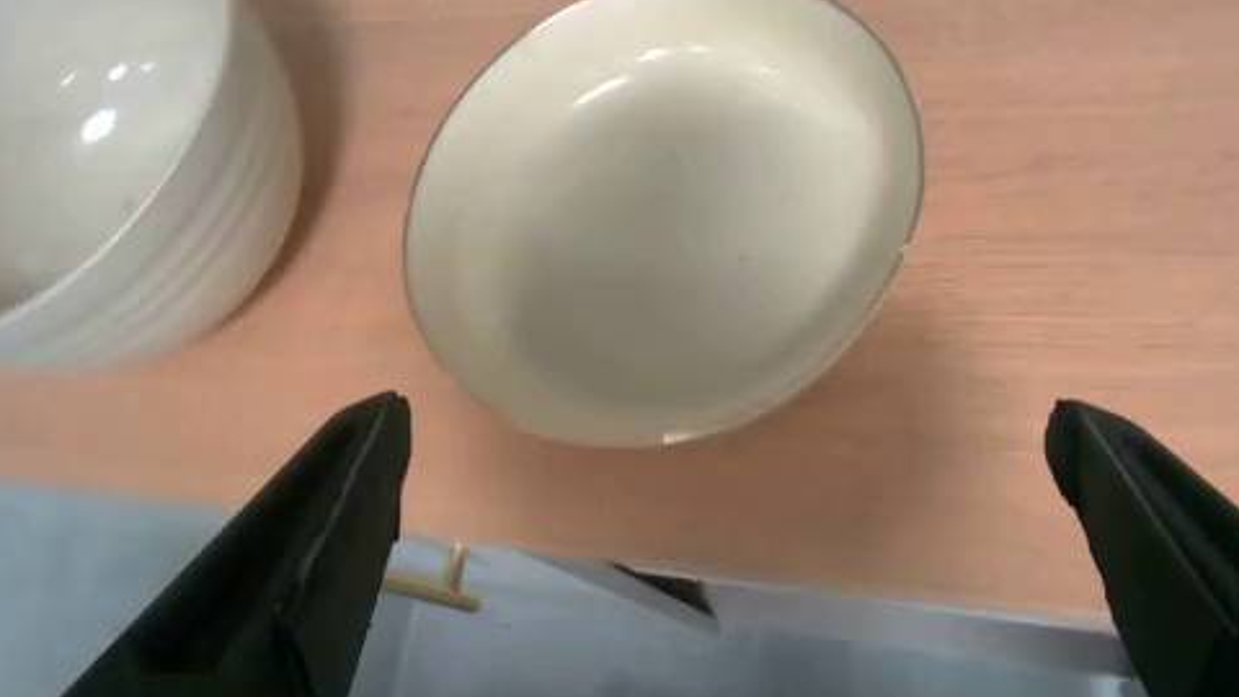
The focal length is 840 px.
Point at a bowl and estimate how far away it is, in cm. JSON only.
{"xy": [662, 215], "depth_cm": 28.5}
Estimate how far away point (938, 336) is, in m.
0.24
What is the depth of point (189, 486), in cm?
29.4
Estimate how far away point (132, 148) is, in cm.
31.9
